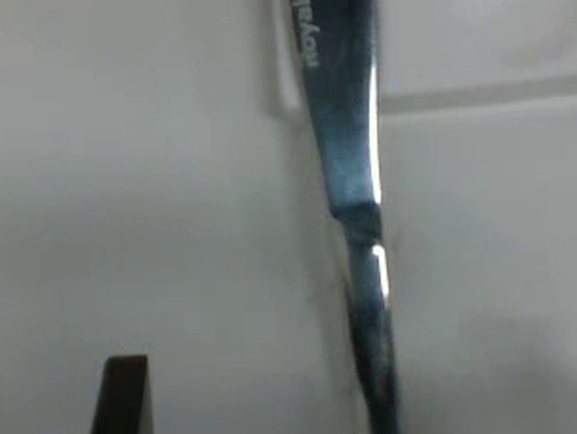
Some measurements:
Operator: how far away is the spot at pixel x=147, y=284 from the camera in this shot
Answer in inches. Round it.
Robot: 11 inches
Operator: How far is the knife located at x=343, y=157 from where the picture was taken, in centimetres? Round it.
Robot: 25 centimetres
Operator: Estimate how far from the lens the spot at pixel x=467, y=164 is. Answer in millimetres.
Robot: 258 millimetres
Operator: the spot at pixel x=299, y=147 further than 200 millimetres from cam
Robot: yes
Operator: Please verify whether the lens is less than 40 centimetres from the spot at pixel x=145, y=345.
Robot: yes
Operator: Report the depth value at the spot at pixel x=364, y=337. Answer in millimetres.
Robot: 255 millimetres
